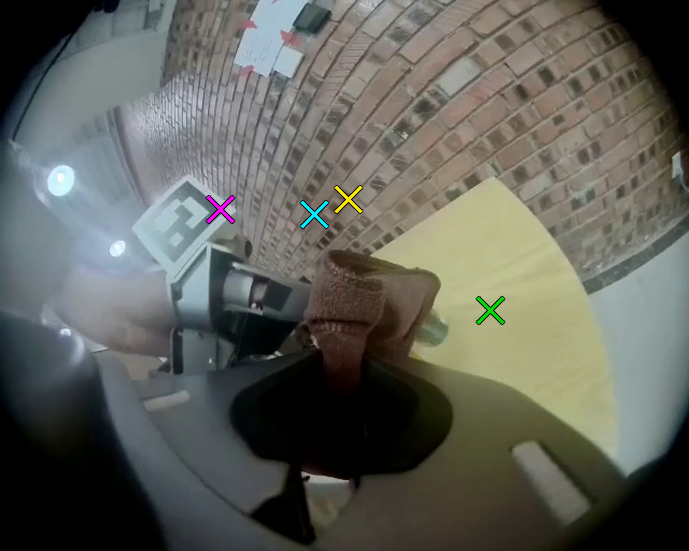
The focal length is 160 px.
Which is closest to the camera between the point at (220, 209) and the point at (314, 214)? point at (220, 209)
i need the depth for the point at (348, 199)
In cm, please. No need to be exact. 59
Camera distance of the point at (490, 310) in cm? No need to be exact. 17
